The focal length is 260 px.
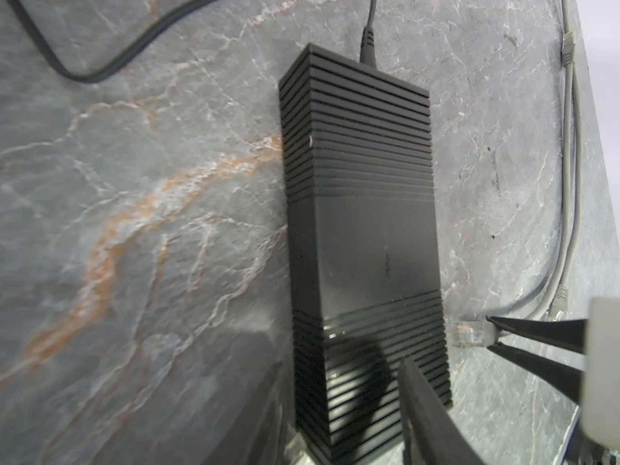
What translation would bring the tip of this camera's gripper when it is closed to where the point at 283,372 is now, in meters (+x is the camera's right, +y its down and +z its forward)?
(-0.019, 0.000, 0.007)

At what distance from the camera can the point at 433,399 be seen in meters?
0.073

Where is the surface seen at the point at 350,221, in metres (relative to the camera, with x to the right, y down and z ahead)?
(0.016, -0.004, 0.095)

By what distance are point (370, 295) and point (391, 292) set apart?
0.011 metres

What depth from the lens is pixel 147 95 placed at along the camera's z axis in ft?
0.306

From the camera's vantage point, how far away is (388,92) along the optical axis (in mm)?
107

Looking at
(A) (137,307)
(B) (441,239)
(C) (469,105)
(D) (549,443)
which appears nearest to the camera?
(A) (137,307)

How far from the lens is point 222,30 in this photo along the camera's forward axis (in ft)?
0.345

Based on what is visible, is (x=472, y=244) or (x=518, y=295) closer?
(x=472, y=244)

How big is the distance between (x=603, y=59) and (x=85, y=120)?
0.607 metres

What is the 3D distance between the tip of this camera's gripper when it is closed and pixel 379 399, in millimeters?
19

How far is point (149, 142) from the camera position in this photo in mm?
93

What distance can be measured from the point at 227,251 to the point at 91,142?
0.164 feet

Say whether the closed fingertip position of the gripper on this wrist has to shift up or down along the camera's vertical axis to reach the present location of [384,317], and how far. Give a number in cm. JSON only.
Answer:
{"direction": "up", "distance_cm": 1.9}

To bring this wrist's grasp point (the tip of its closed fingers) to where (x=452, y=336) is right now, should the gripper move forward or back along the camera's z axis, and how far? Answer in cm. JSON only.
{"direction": "forward", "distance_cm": 6.4}

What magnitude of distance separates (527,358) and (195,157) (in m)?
0.175

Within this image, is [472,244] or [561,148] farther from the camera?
[561,148]

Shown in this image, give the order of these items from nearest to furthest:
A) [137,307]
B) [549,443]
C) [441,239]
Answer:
[137,307], [441,239], [549,443]

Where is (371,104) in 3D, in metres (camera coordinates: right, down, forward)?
(0.025, -0.048, 0.103)

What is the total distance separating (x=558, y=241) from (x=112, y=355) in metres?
0.364

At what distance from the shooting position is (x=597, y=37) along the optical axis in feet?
1.120

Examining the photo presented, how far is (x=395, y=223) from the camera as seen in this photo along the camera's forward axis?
105 millimetres

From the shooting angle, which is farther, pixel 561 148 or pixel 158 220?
pixel 561 148

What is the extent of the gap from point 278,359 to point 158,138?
87mm

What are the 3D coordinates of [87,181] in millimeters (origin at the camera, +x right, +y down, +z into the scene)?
(-65, -14, 85)

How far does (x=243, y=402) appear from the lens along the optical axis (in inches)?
3.96

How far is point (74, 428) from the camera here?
0.081 metres
